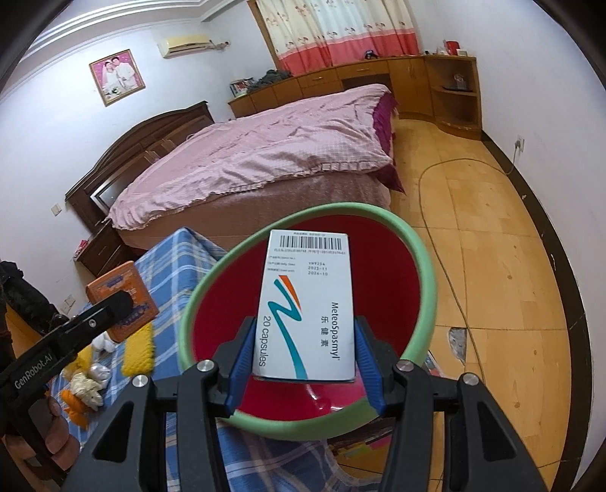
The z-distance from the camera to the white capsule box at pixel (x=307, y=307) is 11.6 cm.
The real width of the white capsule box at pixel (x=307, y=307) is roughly 4.8 cm.
